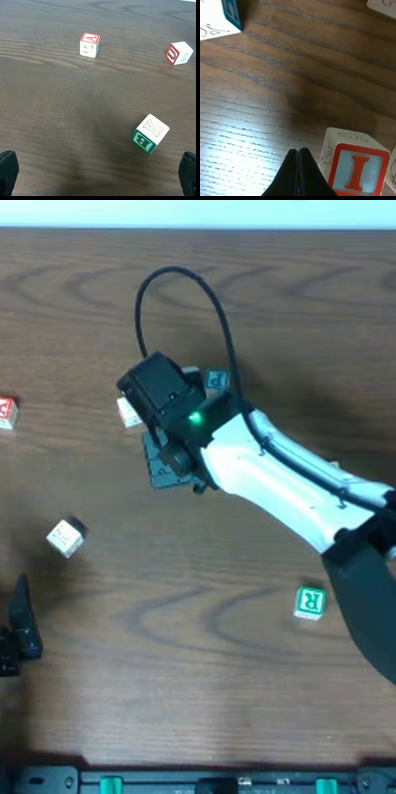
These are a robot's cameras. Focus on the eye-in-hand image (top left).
Fingertips: closer than 10 cm to the green-sided block seen at [150, 133]? Write 1 for yes and 0 for no.
0
